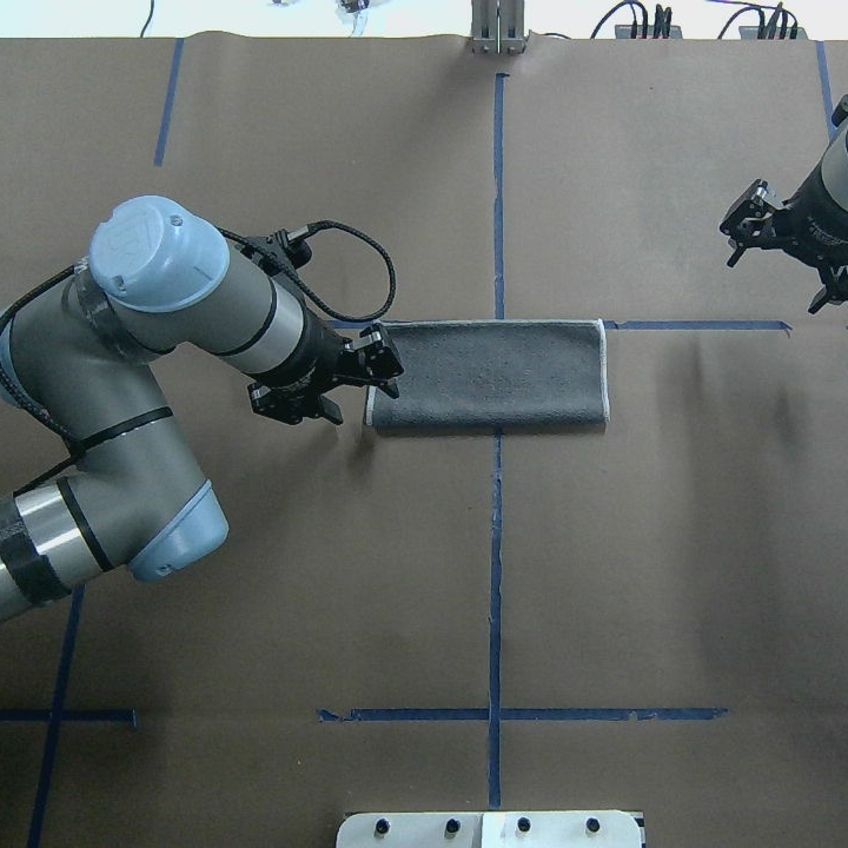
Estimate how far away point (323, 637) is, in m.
0.783
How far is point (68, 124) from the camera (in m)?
0.985
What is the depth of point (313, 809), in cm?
72.8
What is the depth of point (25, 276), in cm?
91.5
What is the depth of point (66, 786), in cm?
73.1
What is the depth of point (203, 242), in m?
0.544
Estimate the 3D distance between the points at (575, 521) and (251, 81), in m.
0.676
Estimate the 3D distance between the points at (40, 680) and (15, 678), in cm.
2.3
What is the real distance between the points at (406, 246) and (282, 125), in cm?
22.7
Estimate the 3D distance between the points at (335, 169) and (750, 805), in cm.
80.2
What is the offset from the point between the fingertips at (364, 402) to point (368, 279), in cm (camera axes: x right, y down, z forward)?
-1.2, -13.9, 8.5
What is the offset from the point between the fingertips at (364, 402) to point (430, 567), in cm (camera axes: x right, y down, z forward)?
7.0, 16.2, -2.9
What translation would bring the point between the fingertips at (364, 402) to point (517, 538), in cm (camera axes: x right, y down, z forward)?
15.5, 13.6, -1.7
